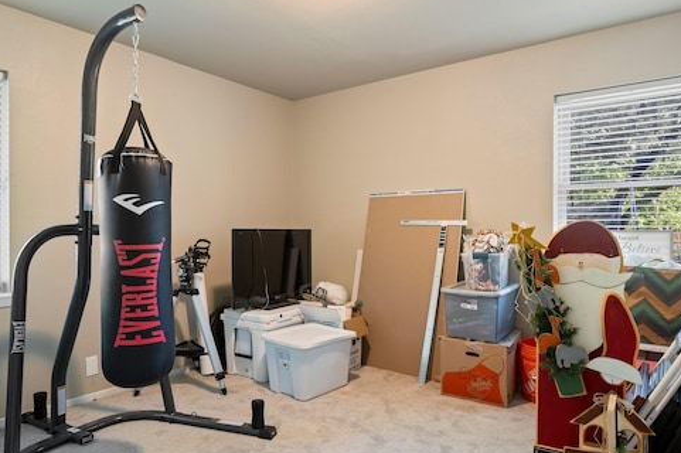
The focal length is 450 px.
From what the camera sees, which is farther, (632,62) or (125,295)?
(632,62)

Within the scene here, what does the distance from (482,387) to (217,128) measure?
3070 mm

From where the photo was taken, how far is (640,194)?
10.8 feet

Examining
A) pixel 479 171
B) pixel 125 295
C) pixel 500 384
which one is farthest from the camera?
pixel 479 171

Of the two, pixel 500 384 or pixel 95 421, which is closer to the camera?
pixel 95 421

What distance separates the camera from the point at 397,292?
4.01m

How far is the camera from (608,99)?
3.39 meters

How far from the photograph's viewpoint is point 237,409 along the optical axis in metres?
2.99

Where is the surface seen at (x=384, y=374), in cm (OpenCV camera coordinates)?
(36, 126, 383)

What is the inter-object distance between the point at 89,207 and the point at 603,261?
235cm

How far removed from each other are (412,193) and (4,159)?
123 inches

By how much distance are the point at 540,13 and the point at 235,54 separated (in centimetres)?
218

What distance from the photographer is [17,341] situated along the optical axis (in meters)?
2.00

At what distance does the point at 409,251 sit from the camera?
158 inches

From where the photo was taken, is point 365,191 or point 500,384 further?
point 365,191

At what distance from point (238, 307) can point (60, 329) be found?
4.35 ft

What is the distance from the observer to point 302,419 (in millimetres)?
2822

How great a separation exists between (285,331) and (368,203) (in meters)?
1.57

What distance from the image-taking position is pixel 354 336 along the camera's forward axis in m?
3.49

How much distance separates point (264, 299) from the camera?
12.7 feet

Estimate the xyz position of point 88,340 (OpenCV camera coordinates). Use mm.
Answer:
(-1832, 828, 3111)

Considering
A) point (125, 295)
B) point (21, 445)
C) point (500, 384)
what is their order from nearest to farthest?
point (125, 295), point (21, 445), point (500, 384)

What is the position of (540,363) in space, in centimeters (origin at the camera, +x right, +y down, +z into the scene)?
(79, 54, 184)
